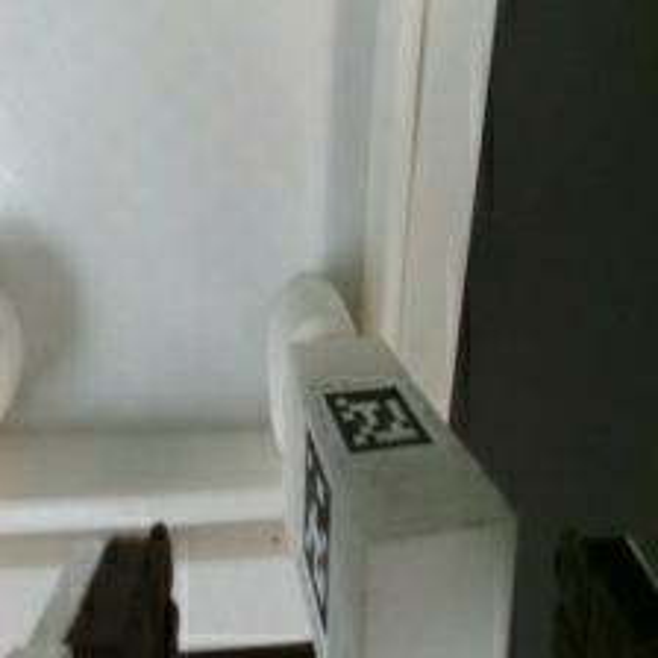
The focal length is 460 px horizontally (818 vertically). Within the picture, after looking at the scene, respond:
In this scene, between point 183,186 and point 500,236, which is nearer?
point 183,186

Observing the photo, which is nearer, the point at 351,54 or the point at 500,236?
the point at 351,54

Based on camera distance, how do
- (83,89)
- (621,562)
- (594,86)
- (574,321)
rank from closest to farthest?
(621,562), (83,89), (594,86), (574,321)

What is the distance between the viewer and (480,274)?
0.189 m

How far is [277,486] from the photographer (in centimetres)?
16.3

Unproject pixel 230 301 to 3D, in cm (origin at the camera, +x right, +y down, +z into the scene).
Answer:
(-3.8, -0.5, 17.1)

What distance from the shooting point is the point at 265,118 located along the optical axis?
0.161 metres

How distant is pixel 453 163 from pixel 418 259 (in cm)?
2.1

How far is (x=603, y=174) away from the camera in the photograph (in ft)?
0.625

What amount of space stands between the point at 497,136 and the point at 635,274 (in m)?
0.079

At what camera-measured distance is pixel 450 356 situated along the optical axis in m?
0.163

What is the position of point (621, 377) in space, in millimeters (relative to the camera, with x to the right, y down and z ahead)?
(132, 14, 214)

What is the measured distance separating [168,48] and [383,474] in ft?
0.355

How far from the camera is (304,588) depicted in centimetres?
12.0

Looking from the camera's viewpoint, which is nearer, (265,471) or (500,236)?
(265,471)

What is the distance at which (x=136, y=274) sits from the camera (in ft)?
0.535

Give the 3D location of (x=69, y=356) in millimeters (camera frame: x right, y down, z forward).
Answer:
(-93, 7, 164)

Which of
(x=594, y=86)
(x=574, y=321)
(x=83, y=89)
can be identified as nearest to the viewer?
(x=83, y=89)

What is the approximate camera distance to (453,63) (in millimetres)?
142

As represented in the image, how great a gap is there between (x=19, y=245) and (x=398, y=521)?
140 millimetres

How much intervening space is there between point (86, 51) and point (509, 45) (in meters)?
0.145

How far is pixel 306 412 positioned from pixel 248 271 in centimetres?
6.6

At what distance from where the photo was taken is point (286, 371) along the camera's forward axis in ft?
0.451
